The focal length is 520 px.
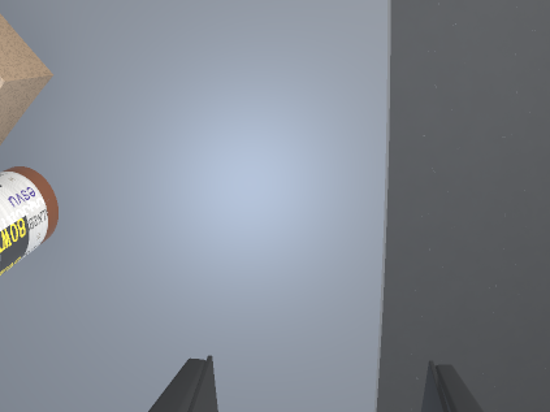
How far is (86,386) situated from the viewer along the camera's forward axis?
0.36 meters

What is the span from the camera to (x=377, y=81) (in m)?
0.28

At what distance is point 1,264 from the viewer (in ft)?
0.84

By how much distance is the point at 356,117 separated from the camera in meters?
0.28

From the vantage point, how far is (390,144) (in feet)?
4.02

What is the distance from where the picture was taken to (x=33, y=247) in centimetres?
29.6

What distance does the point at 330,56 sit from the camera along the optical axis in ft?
0.91

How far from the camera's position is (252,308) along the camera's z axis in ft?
1.07
